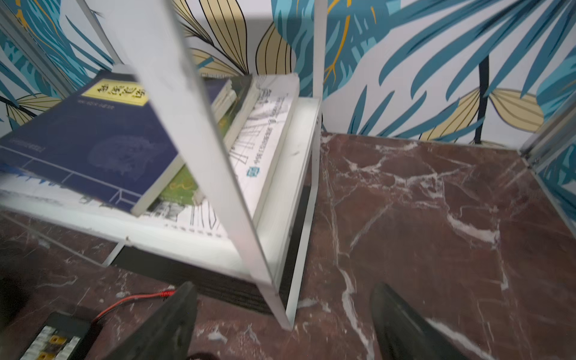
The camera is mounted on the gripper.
The point at (x=89, y=154) or the point at (x=386, y=87), which one's closer?

point at (x=89, y=154)

Find the distance between the point at (x=331, y=283) and the camera. [centimeters] Number only.

27.8

the depth at the point at (x=66, y=102)? [centimeters] Number only.

21.5

